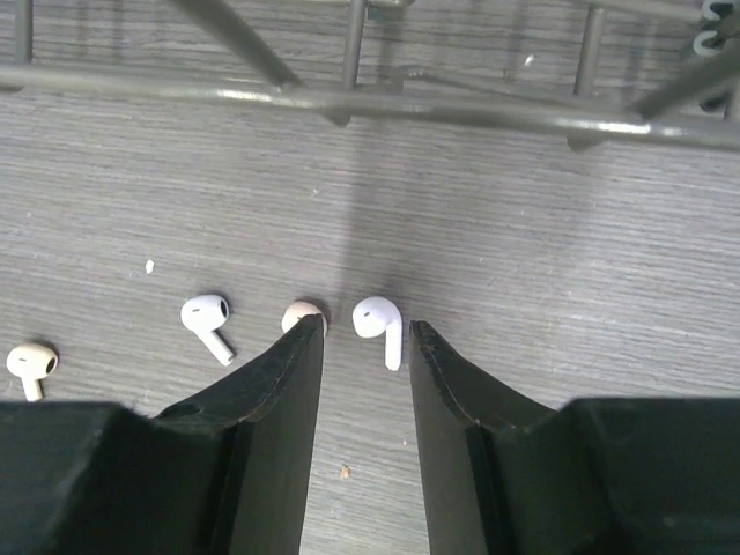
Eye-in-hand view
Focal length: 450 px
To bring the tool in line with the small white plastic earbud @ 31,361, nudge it left.
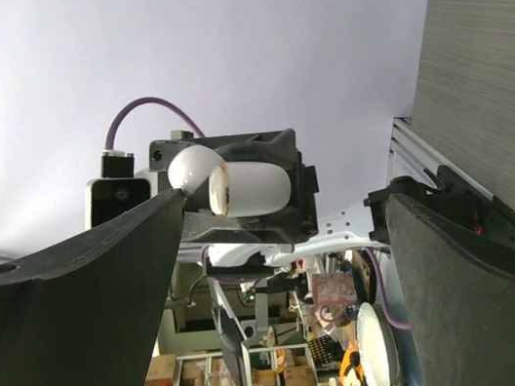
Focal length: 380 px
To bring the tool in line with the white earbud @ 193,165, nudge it left.
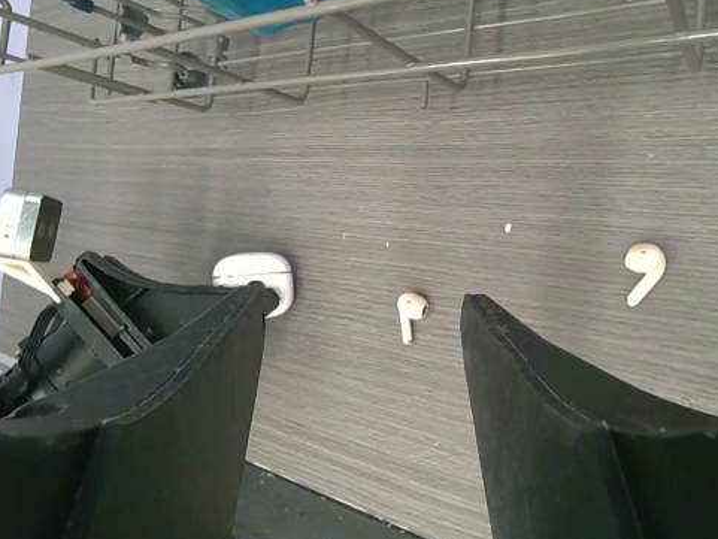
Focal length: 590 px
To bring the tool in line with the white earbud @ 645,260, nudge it right.
